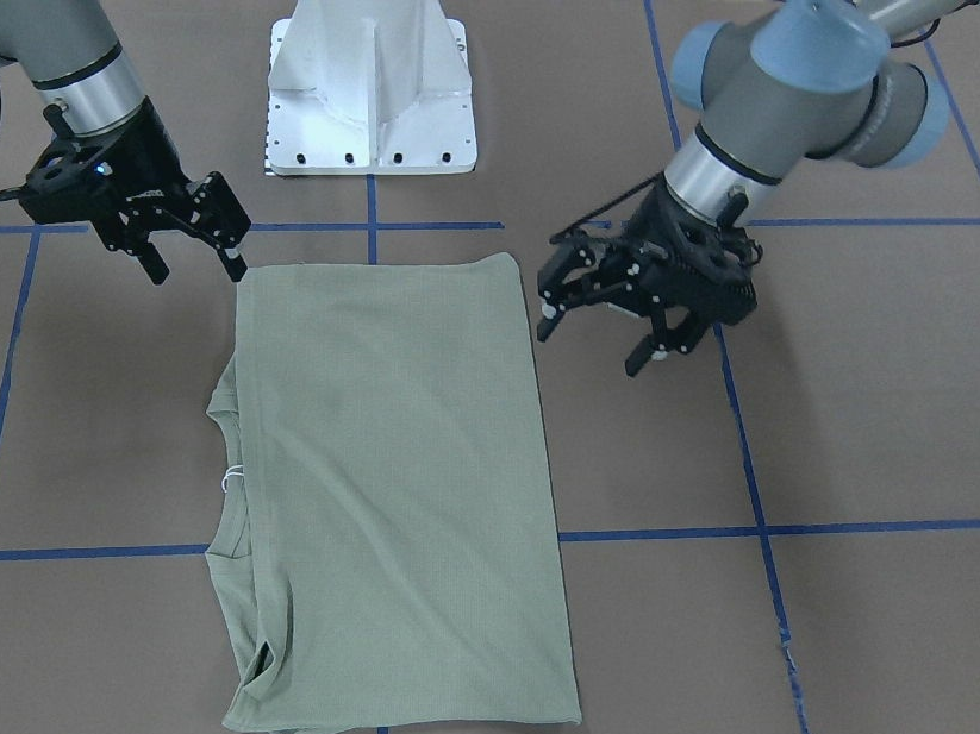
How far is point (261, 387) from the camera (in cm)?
87.6
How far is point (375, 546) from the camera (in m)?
0.815
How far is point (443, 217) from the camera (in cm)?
101.0
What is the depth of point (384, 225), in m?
1.004
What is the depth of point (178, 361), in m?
0.912
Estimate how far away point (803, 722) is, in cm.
77.9
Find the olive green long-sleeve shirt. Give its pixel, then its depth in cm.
(385, 540), 81.4 cm
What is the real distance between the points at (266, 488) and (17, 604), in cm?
25.9
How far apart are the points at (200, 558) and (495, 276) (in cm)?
45.1
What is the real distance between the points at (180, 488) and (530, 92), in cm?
69.7
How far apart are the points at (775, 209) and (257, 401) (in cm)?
53.7
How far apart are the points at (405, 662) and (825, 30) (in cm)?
107.3
